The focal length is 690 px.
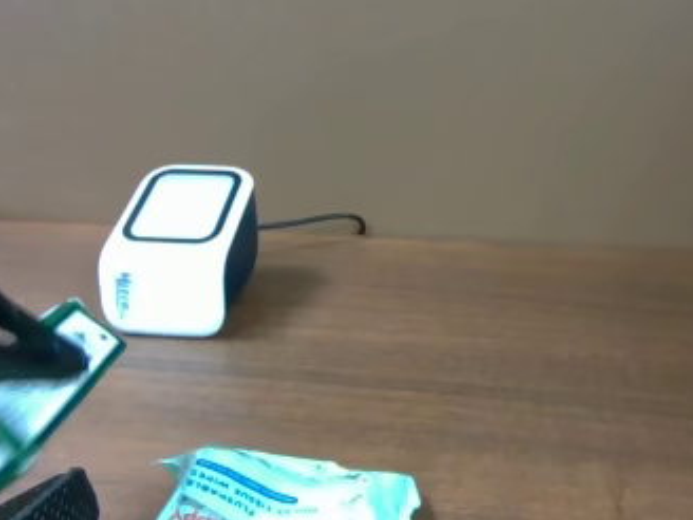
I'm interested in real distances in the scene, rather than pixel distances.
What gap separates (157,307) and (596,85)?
0.38 meters

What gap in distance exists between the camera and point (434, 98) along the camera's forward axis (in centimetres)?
57.7

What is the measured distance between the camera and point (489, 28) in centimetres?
54.1

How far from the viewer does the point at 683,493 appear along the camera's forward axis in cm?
33.1

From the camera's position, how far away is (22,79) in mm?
650

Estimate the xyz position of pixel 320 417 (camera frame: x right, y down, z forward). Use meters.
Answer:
(-0.014, 0.092, 0.407)

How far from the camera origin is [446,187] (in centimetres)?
61.0

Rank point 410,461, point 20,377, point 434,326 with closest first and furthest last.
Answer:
1. point 20,377
2. point 410,461
3. point 434,326

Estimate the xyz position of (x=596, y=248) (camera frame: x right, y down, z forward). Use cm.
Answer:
(22.6, -1.0, 59.5)

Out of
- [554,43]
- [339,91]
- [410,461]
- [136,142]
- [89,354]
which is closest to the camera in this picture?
[89,354]

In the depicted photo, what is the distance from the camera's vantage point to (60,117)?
2.165 ft

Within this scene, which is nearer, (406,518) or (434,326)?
(406,518)

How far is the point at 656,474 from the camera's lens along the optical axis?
1.130ft

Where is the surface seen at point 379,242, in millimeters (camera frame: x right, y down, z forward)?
(32, -17, 631)

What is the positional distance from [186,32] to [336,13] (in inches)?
5.18

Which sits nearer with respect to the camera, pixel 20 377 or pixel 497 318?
pixel 20 377

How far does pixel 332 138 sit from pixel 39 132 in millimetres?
279

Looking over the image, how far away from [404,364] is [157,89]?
1.138 feet

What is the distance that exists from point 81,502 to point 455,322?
0.42 metres

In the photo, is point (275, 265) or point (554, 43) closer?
point (554, 43)

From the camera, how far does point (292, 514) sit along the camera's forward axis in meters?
0.30

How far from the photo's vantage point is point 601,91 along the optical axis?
54.3 cm

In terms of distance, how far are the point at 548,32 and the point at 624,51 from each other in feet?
0.21
